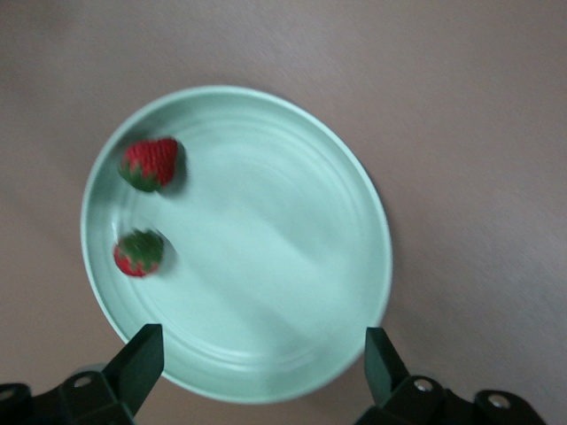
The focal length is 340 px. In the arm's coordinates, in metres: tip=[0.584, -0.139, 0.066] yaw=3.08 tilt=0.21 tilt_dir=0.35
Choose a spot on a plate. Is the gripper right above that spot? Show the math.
Plate: at (266, 266)
Where the gripper would land: (289, 293)
Error right in the image ~ -0.015 m
Error up in the image ~ 0.018 m
Image right, in the arm's axes = (cos(yaw), sin(yaw)) = (cos(3.08), sin(3.08)) = (-0.998, 0.062)
Image up, in the arm's axes = (-sin(yaw), cos(yaw)) = (-0.062, -0.998)
Move = error right * image right + error up * image up = -0.015 * (-0.998, 0.062) + 0.018 * (-0.062, -0.998) = (0.014, -0.019) m
Goal = tip + move = (0.584, -0.139) + (0.014, -0.019) = (0.598, -0.158) m
Distance to move = sqrt(0.014**2 + (-0.019)**2) = 0.024 m
Lined up (within 0.02 m)? 0.024 >= 0.02, so no
